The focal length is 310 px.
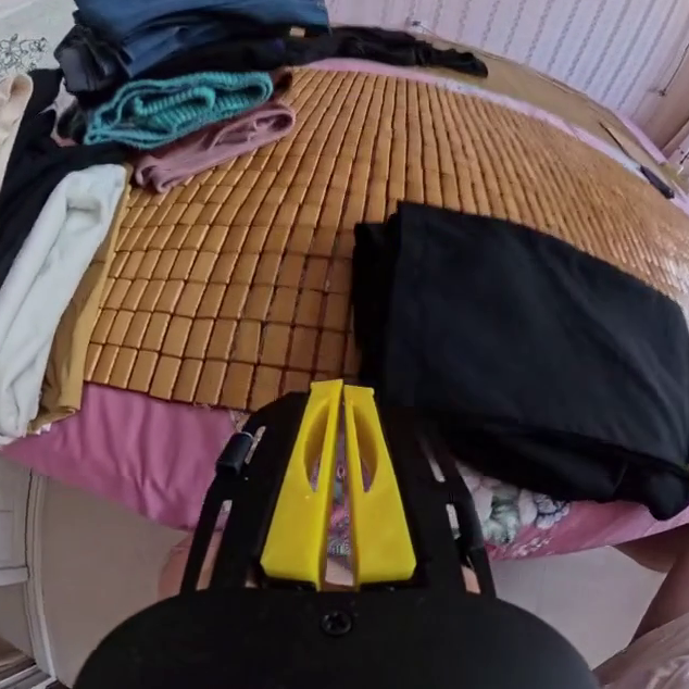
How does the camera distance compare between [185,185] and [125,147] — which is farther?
[185,185]

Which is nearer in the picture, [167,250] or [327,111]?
[167,250]

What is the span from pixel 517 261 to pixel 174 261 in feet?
1.131

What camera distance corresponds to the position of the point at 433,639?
36mm

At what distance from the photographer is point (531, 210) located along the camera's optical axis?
0.382 m

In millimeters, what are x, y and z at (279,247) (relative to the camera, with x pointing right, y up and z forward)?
(-65, 99, 299)

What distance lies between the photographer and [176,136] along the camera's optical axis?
302 millimetres

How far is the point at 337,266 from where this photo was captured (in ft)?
0.963

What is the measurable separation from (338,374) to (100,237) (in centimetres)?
25.0

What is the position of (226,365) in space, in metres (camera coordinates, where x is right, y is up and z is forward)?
(-0.098, -0.016, 0.244)

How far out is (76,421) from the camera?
8.59 inches

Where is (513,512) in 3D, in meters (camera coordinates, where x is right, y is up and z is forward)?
(0.141, -0.134, 0.204)

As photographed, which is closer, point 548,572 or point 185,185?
point 185,185

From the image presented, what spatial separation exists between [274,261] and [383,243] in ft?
0.345

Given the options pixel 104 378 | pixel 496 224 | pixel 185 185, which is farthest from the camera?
pixel 185 185

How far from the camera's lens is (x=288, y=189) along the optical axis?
1.148 feet

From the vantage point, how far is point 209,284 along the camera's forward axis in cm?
28.1

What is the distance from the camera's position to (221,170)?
0.370m

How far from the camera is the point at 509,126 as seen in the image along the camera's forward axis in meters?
0.531

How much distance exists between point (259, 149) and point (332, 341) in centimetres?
34.0

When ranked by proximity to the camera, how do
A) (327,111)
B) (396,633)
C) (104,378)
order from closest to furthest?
(396,633)
(104,378)
(327,111)

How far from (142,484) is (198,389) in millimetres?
96

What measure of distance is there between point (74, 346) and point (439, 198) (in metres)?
0.441
